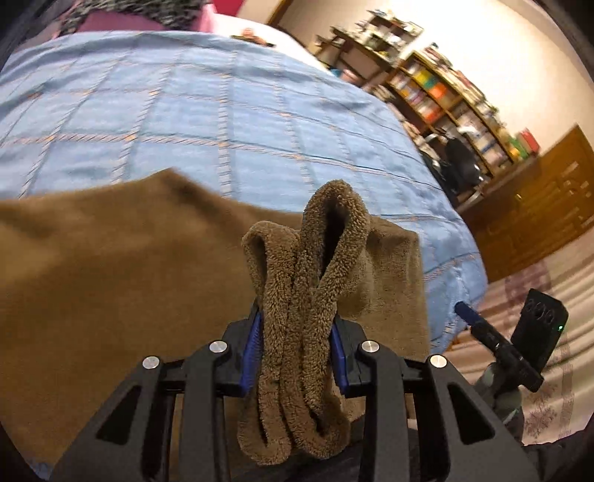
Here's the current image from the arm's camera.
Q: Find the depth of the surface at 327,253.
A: 10 cm.
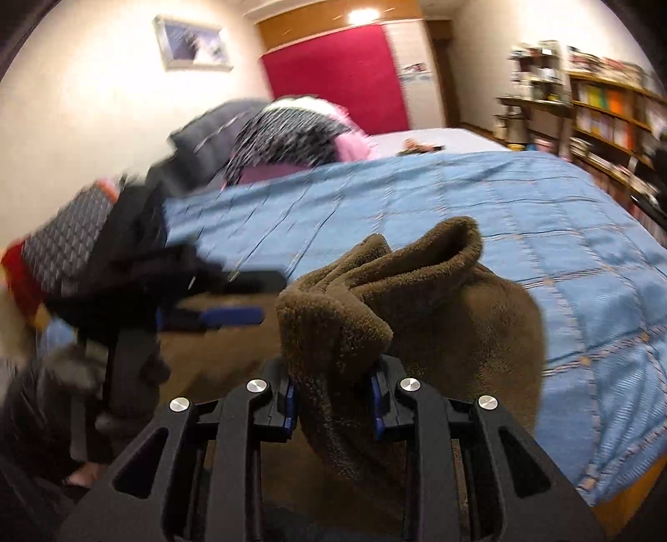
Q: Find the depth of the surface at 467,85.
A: 356 cm.
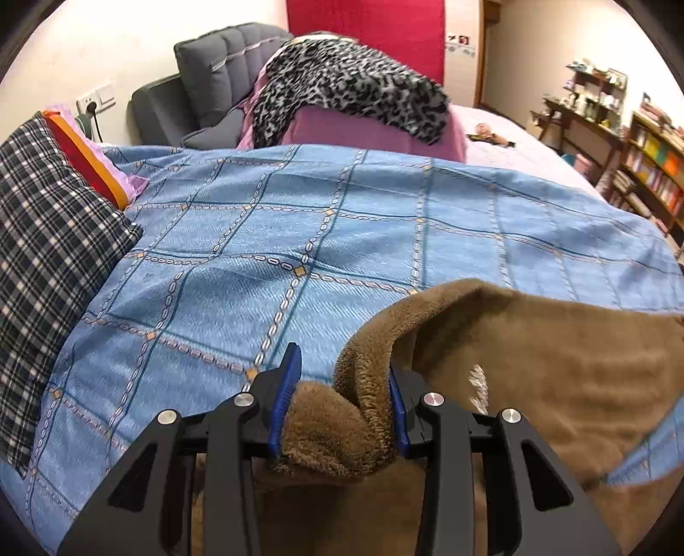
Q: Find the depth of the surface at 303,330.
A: 25 cm.
